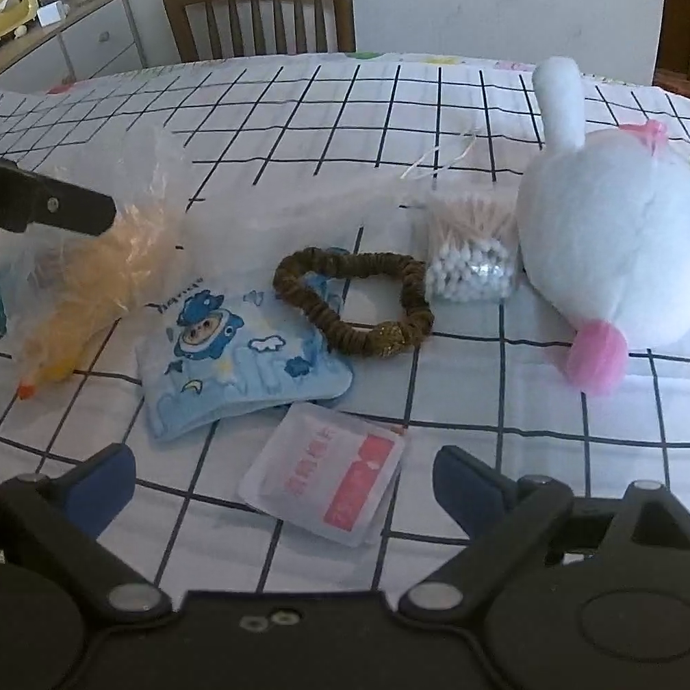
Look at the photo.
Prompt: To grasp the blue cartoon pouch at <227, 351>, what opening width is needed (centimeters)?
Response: From the image, the width of the blue cartoon pouch at <227, 351> is estimated at 8.4 centimeters.

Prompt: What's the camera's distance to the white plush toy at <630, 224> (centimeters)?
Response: The range from the camera to the white plush toy at <630, 224> is 16.1 centimeters.

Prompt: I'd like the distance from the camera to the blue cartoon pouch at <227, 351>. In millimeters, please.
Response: In this image, the depth of the blue cartoon pouch at <227, 351> is roughly 224 millimeters.

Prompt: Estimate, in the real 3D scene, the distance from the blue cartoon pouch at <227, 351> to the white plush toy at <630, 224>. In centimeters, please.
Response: In the real scene, the blue cartoon pouch at <227, 351> and the white plush toy at <630, 224> are separated by 17.7 centimeters, point to point.

